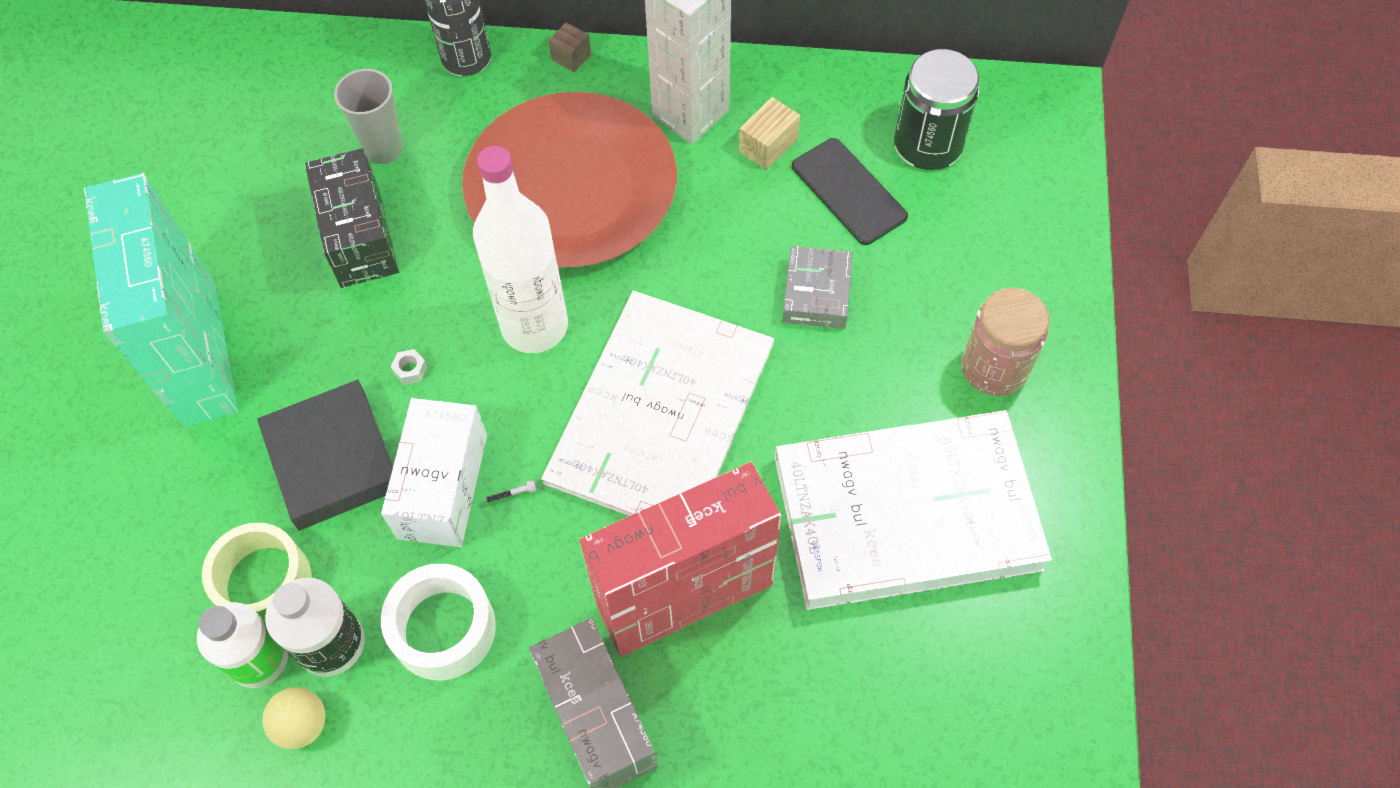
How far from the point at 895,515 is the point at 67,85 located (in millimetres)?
1146

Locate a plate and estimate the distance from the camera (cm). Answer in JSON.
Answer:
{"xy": [582, 171], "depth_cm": 155.0}

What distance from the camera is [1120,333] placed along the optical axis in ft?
7.966

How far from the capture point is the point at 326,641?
1207 mm

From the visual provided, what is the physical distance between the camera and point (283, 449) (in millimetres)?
1359

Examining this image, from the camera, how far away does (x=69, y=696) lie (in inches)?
50.25

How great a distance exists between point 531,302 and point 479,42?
1.356ft

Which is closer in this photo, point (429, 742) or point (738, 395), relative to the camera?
point (429, 742)

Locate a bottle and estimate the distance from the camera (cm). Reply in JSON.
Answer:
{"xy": [240, 645], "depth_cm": 119.9}

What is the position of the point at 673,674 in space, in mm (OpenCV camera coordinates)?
(-26, 275, 1281)

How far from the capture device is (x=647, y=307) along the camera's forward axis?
145.4 cm

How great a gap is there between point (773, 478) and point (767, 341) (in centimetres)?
15.8

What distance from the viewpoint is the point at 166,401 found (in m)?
1.353

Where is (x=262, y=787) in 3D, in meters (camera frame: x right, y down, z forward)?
(-0.414, 0.373, 1.236)

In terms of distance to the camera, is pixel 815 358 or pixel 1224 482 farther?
pixel 1224 482

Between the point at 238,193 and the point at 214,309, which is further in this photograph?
the point at 238,193

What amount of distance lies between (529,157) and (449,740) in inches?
27.11

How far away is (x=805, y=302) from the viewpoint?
56.56 inches

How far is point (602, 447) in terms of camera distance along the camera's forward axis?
4.520 feet
